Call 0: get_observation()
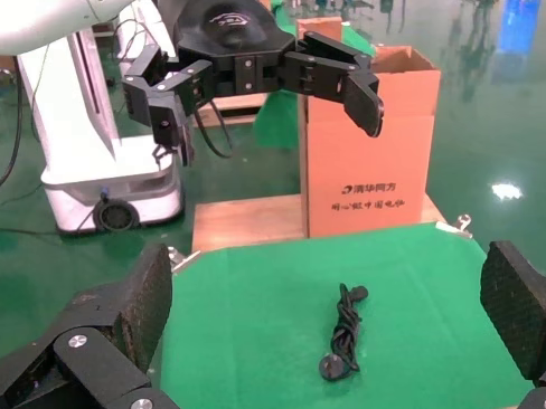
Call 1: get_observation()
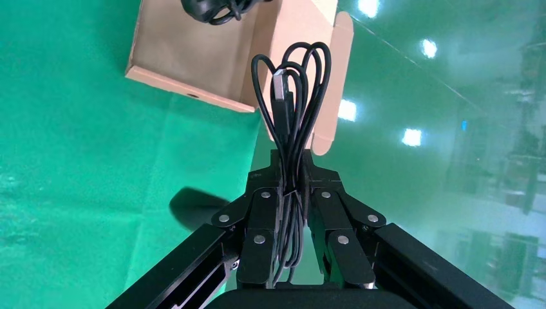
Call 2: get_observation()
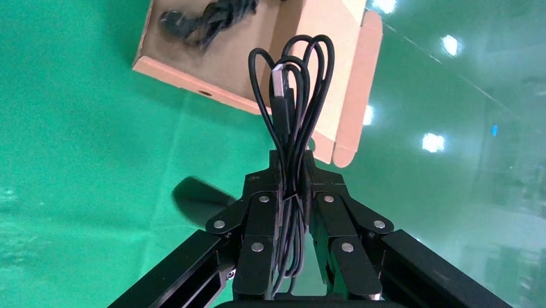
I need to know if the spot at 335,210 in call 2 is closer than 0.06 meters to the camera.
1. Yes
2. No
2
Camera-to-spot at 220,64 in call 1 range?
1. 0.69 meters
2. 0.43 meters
2
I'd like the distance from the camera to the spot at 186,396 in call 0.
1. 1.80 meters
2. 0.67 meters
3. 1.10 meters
2
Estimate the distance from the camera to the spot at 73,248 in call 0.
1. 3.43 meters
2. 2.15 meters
2
